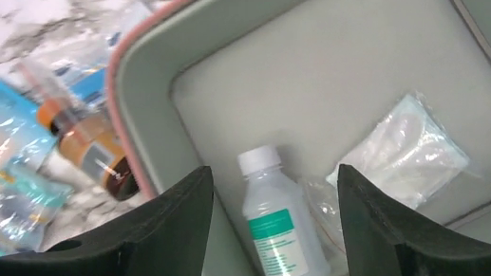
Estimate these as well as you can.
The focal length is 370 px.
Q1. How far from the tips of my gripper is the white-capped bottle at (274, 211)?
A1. 11 cm

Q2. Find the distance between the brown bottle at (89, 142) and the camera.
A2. 28 cm

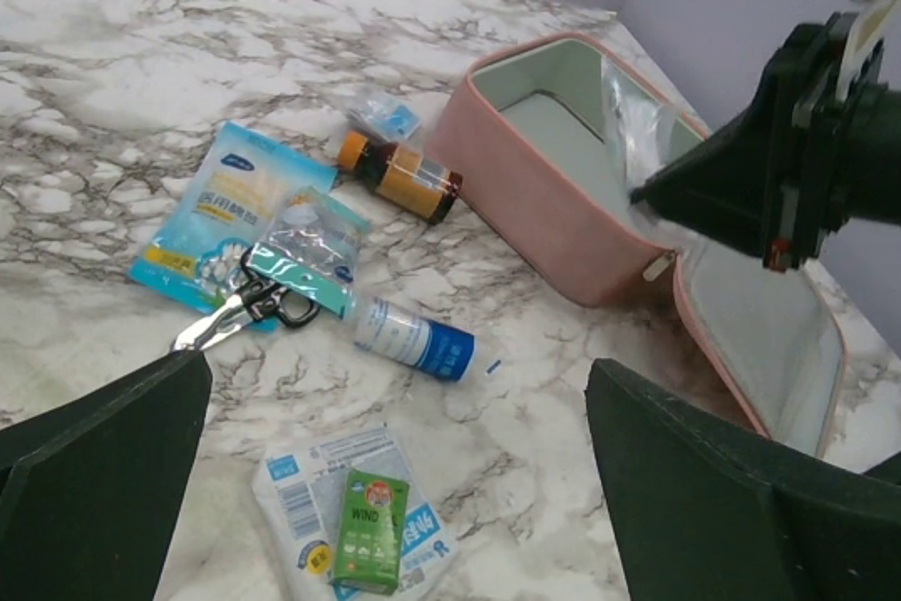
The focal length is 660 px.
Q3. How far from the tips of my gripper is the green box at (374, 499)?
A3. 22 cm

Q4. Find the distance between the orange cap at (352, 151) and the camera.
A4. 52 cm

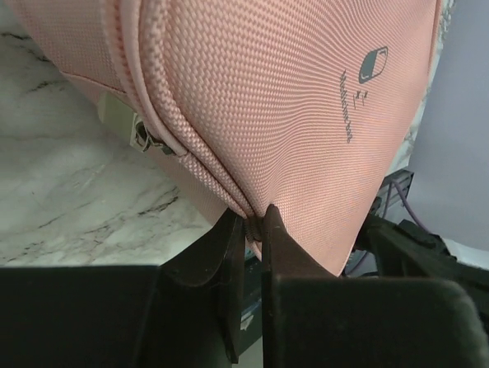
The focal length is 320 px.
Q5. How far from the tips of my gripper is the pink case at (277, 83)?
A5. 6 cm

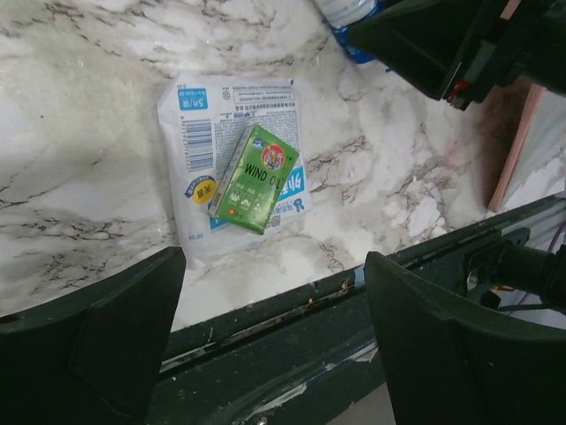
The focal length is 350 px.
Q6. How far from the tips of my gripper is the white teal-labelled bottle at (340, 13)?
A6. 18 cm

